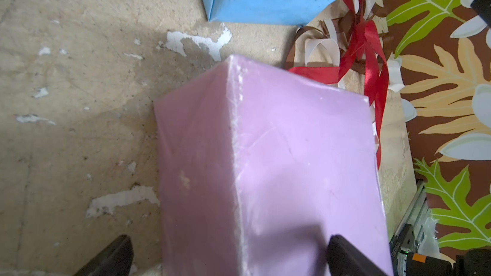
For a person standing where the camera is and facing the same way, which hand, right or left, is nearer to the red ribbon @ <365, 40>? right
To push the red ribbon @ <365, 40> aside, should the gripper travel along the left or right part of the frame? right
